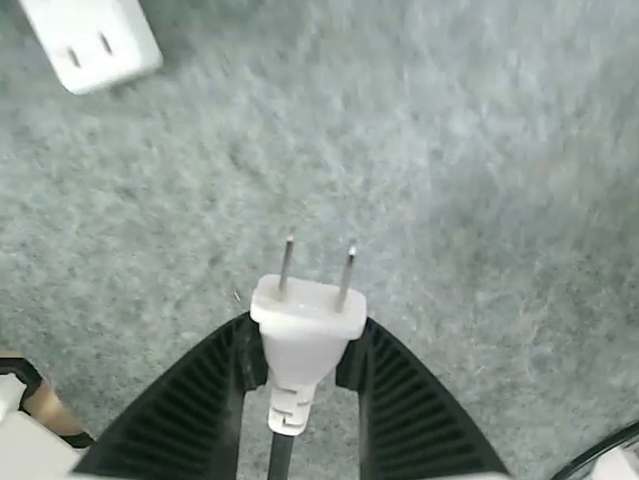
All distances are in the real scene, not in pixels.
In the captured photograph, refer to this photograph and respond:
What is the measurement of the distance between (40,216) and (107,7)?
0.096 m

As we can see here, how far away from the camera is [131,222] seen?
0.698 ft

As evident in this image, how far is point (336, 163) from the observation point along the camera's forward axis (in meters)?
0.200

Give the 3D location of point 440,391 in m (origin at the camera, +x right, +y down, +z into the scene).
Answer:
(0.024, 0.030, 0.100)

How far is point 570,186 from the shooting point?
8.01 inches

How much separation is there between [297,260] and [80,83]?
0.340ft

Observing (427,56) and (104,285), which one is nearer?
(427,56)

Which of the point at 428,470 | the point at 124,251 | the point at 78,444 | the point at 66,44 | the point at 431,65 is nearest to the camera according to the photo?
the point at 428,470

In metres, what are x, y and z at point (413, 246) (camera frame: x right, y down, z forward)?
(0.040, 0.003, 0.214)

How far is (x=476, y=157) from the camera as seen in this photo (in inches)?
7.80

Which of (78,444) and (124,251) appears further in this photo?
(78,444)

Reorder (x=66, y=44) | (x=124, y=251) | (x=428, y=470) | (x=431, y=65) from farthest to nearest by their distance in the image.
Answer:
(x=124, y=251), (x=431, y=65), (x=66, y=44), (x=428, y=470)

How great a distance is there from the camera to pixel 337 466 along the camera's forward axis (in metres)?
0.267

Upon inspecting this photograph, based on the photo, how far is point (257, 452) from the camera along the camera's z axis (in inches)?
10.38

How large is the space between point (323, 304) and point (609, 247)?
0.513 feet

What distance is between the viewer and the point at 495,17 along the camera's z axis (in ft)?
0.584

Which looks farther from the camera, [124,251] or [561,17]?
[124,251]

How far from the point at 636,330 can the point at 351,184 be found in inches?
6.02

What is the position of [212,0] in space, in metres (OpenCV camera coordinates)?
(-0.037, -0.082, 0.177)

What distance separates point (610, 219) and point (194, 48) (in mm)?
179

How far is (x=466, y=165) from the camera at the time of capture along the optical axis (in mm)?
199

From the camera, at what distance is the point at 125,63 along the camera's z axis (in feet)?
0.542

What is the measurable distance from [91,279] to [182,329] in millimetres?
45
